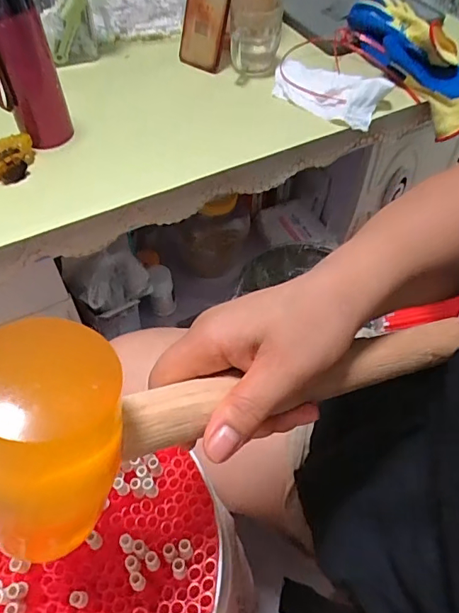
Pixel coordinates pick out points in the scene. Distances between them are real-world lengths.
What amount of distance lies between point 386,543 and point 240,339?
219 millimetres

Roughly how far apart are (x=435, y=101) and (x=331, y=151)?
18.1cm

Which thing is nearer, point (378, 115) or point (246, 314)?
point (246, 314)

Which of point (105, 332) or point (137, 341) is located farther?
point (105, 332)

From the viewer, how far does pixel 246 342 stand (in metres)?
0.229

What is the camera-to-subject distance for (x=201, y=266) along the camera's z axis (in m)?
0.902

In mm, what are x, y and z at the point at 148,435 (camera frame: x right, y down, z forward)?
(-38, 60, 217)

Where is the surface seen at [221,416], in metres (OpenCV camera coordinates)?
(-0.004, 0.053, 0.224)

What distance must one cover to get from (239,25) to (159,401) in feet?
2.204

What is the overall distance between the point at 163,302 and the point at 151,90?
37.3 cm

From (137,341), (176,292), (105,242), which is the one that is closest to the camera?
(137,341)

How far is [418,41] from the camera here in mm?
724

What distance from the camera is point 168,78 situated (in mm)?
756

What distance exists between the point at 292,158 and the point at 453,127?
10.73 inches

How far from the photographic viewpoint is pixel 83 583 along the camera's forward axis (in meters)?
0.307

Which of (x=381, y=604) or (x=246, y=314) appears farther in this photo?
(x=381, y=604)

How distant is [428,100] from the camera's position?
2.264 feet

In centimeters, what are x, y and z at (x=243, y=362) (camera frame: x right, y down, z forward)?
(0.7, 2.8, 23.8)

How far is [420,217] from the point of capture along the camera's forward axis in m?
0.319

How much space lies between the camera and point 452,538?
28.3 centimetres

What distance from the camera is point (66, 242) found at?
54.4cm

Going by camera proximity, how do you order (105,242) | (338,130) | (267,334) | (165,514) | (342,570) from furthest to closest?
(338,130), (105,242), (342,570), (165,514), (267,334)

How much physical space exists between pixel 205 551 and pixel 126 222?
38.5 cm
